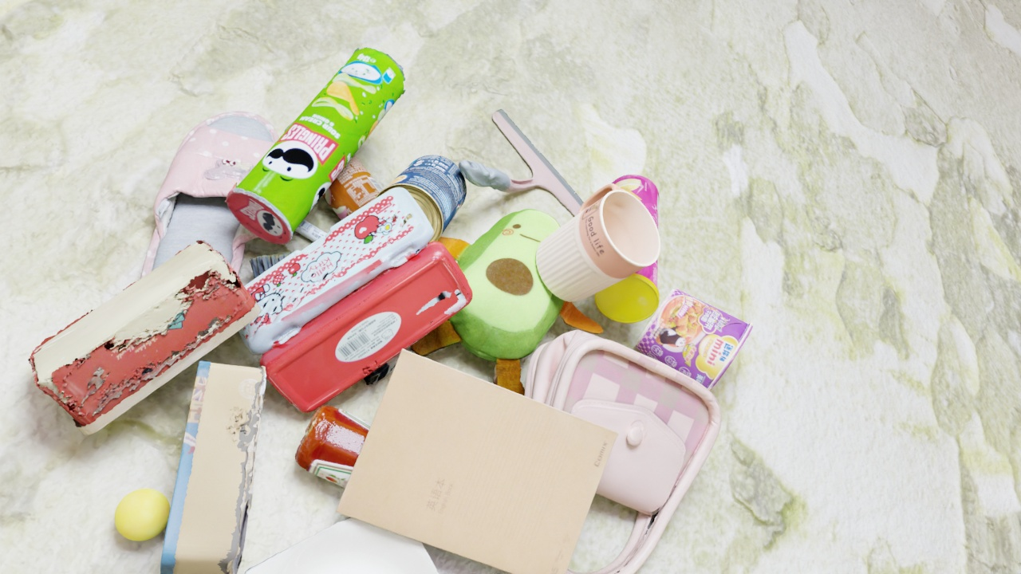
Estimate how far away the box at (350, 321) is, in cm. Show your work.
Edge pixels: (260, 366), (442, 246)
Real size parallel to the image plane ≈ 20.5 cm
Size in pixels = √((442 − 260)² + (366 − 246)²) = 218 px
Focal length ≈ 730 px
Depth = focal length × real size / size in pixels = 730 × 20.5 / 218 = 68.6 cm
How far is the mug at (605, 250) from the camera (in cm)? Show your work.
Edge pixels: (537, 272), (650, 213)
Real size parallel to the image plane ≈ 13.3 cm
Size in pixels = √((650 − 537)² + (272 − 213)²) = 127 px
Depth = focal length × real size / size in pixels = 730 × 13.3 / 127 = 76.4 cm
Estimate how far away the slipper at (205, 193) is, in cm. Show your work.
Edge pixels: (265, 120), (141, 276)
Real size parallel to the image plane ≈ 20.4 cm
Size in pixels = √((265 − 141)² + (276 − 120)²) = 199 px
Depth = focal length × real size / size in pixels = 730 × 20.4 / 199 = 74.8 cm
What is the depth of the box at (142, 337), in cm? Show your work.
Edge pixels: (52, 398), (233, 270)
Real size parallel to the image plane ≈ 18.4 cm
Size in pixels = √((233 − 52)² + (398 − 270)²) = 222 px
Depth = focal length × real size / size in pixels = 730 × 18.4 / 222 = 60.5 cm
